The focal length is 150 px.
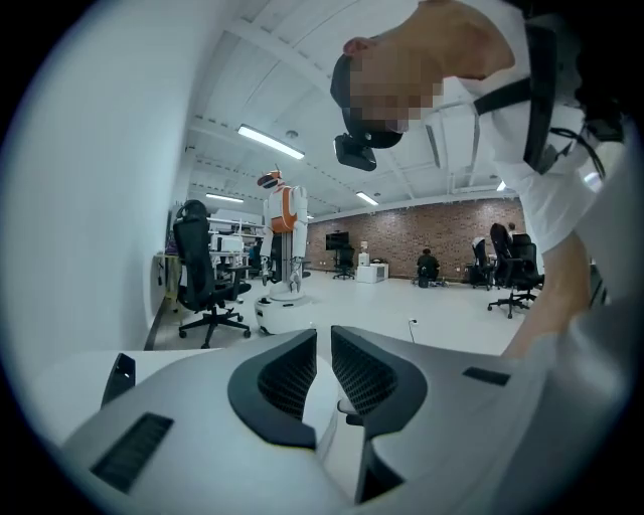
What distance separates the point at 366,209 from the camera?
5484 mm

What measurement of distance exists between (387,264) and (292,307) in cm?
442.0

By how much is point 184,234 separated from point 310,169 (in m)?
3.298

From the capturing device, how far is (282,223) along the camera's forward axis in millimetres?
1333

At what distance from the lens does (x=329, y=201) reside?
5.694 meters

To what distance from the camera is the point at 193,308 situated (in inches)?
34.42

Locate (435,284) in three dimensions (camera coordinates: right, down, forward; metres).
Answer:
(2.848, 0.792, 3.317)

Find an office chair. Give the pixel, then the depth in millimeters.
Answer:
(201, 271), 920 millimeters

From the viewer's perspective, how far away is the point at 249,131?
65.64 inches

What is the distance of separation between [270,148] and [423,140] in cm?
289.3

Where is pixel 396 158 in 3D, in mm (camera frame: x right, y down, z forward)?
(1619, -2088, 2828)

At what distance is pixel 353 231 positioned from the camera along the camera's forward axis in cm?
573.5

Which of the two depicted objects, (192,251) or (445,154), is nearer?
(192,251)

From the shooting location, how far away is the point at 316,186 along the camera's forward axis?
4433mm

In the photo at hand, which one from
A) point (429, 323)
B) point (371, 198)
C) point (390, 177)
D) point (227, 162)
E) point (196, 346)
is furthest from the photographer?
point (371, 198)

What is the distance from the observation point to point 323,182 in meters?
4.144

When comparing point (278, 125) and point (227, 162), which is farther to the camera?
point (227, 162)

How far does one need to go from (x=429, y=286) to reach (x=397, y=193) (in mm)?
3135
